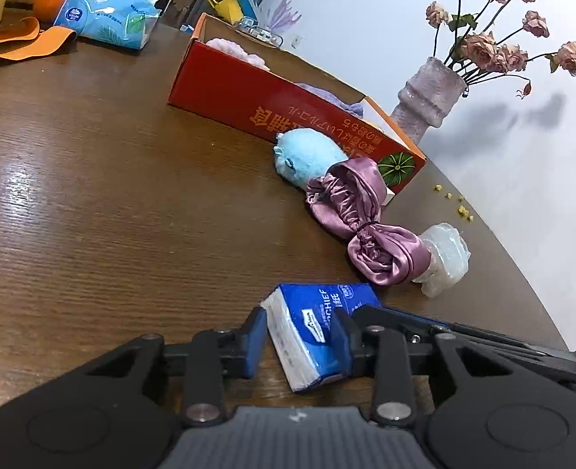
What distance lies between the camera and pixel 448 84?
0.65 metres

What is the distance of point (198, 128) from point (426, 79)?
631mm

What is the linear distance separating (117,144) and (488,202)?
85.7cm

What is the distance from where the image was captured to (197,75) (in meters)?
0.27

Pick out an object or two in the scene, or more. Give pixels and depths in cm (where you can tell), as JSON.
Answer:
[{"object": "orange", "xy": [50, 2]}, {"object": "blue plush toy", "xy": [306, 156], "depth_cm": 28.6}, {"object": "red cardboard box", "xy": [266, 99], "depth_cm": 30.6}, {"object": "crumpled clear plastic bag", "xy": [444, 257]}, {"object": "pink satin cloth", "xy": [363, 224], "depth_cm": 25.7}, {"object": "blue tissue pack", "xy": [314, 332], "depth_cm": 14.9}]

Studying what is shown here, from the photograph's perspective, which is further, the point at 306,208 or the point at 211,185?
the point at 306,208

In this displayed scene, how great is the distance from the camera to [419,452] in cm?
4.5

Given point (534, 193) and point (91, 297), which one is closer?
point (91, 297)

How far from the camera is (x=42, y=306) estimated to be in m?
0.11

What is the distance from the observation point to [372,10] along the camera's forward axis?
1246 mm

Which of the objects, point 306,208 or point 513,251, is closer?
point 306,208

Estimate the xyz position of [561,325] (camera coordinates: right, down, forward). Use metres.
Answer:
(0.634, 0.213, 0.542)

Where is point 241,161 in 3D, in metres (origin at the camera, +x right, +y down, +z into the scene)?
(-0.041, -0.065, 0.285)

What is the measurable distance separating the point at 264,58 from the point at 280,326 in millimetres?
458

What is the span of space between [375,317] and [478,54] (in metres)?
0.62

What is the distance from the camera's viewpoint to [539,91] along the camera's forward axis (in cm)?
62.8

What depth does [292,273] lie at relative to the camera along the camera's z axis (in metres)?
0.22

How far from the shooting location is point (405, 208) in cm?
43.7
